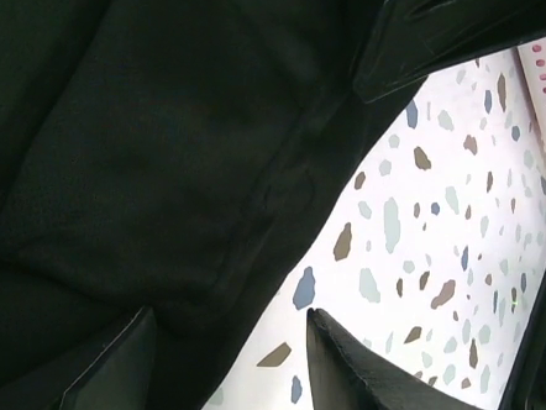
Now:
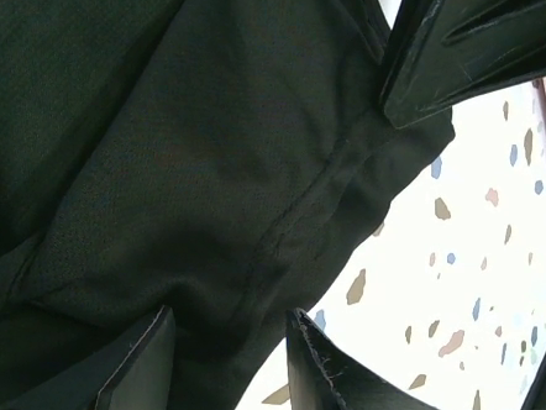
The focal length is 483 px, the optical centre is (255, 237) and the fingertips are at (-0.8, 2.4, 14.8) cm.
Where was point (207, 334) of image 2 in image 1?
[193, 295]
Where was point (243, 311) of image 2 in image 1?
[228, 268]
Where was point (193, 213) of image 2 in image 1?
[173, 165]
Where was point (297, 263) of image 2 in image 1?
[281, 216]
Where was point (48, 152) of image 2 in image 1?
[4, 110]
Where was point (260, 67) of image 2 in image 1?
[229, 9]
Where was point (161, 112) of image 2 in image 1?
[129, 56]
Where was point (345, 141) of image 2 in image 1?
[318, 88]
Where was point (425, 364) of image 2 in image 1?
[419, 317]
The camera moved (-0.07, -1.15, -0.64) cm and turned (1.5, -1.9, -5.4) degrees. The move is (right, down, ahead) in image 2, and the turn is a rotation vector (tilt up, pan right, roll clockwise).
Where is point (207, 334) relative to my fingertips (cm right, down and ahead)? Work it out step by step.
Match in image 1: (193, 295)
Lens distortion: small
With the camera's turn undone = (193, 295) rotated by (-1.5, 1.9, 5.4) degrees = (203, 302)
Shift in y = 302 − 334 = -32 px
Pixels from centre = 302 − 237 = 65 px
Depth = (focal length × move down − pixels from centre × move ahead) ÷ shift = (483 × (-1.15) − 65 × (-0.64)) ÷ (-32) = (-555.45 − (-41.6)) ÷ (-32) = -513.85 ÷ (-32) = 16.1 cm
Right of the camera = (x − centre x) × depth ÷ focal length = (207 − 255) × 16.1 ÷ 483 = -1.6 cm
Down from the camera = (y − centre y) × depth ÷ focal length = (334 − 237) × 16.1 ÷ 483 = 3.2 cm
Offset = (right, down, depth) − fingertips = (-1.6, 3.2, 16.1) − (-0.8, 2.4, 14.8) = (-0.8, 0.8, 1.3) cm
Is that point where the fingertips would close? maybe
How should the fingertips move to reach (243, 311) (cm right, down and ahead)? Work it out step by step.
Match in image 1: (228, 268)
Lens distortion: small
With the camera's turn undone = (228, 268) rotated by (-1.5, 1.9, 5.4) degrees = (241, 279)
Shift in y = 279 − 311 = -32 px
Pixels from centre = 279 − 237 = 42 px
Depth = (focal length × move down − pixels from centre × move ahead) ÷ shift = (483 × (-1.15) − 42 × (-0.64)) ÷ (-32) = (-555.45 − (-26.88)) ÷ (-32) = -528.57 ÷ (-32) = 16.5 cm
Right of the camera = (x − centre x) × depth ÷ focal length = (243 − 255) × 16.5 ÷ 483 = -0.4 cm
Down from the camera = (y − centre y) × depth ÷ focal length = (311 − 237) × 16.5 ÷ 483 = 2.5 cm
Offset = (right, down, depth) − fingertips = (-0.4, 2.5, 16.5) − (-0.8, 2.4, 14.8) = (0.4, 0.1, 1.7) cm
Is that point where the fingertips would close? maybe
